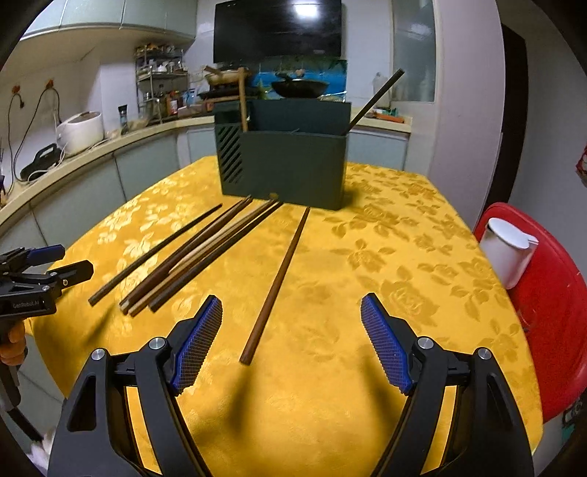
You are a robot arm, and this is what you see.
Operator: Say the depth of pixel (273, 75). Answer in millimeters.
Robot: 1240mm
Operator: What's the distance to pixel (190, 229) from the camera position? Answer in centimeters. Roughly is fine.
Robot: 29cm
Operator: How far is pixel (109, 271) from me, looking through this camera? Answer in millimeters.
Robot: 214mm
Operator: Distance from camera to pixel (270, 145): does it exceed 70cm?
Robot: no
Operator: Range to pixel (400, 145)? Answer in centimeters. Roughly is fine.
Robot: 89cm
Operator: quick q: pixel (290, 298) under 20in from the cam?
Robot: yes
